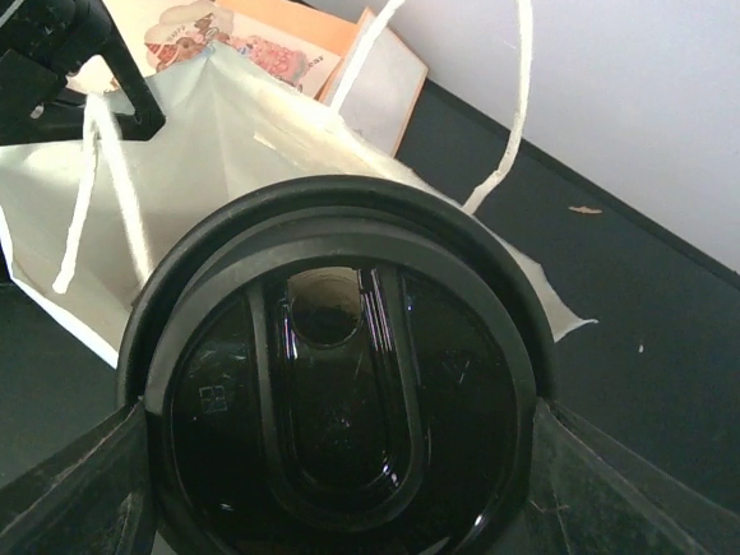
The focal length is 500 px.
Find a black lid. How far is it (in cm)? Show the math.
Position in the image: (338, 383)
Opposite edges: (120, 365), (530, 365)
Apparent size = 530 − 120 = 410 px
True size ≈ 7.7 cm
Distance = focal length × true size ÷ apparent size = 500 × 7.7 ÷ 410 = 9.4 cm
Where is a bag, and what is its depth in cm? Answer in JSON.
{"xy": [243, 133], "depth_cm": 27.1}
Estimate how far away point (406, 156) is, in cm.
56.8
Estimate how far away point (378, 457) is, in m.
0.094
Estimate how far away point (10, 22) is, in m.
0.136
